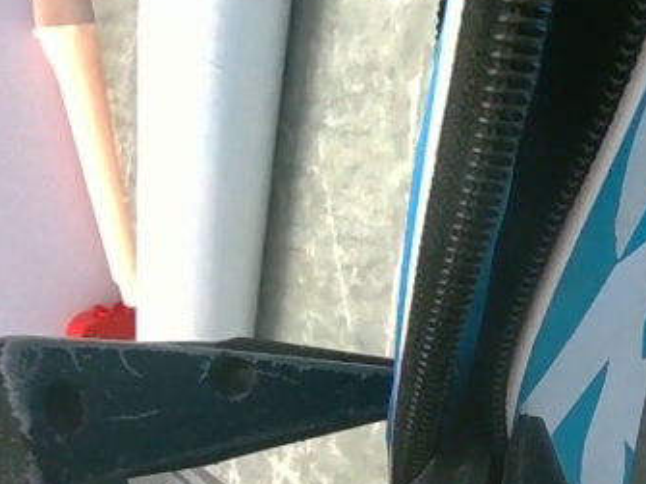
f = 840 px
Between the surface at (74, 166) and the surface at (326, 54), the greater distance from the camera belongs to the surface at (74, 166).
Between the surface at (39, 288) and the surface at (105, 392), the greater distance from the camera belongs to the surface at (39, 288).
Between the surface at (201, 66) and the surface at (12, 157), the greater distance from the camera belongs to the surface at (12, 157).
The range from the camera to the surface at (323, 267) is 45 cm.
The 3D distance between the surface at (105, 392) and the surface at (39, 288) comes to 60 cm.
